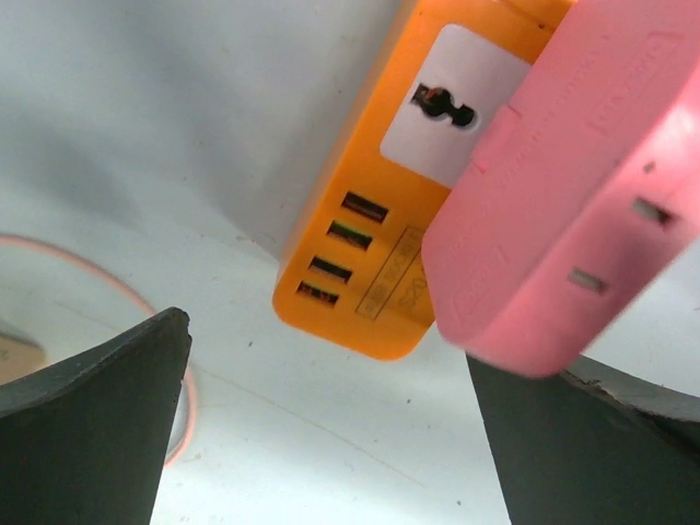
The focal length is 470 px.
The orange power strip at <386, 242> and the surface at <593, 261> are 2.6 in apart.
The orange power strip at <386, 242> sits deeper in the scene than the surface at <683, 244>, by 2.5 in.
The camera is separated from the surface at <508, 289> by 3.1 in.
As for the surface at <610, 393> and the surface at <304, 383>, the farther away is the surface at <304, 383>.
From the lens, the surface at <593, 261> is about 2.8 in away.
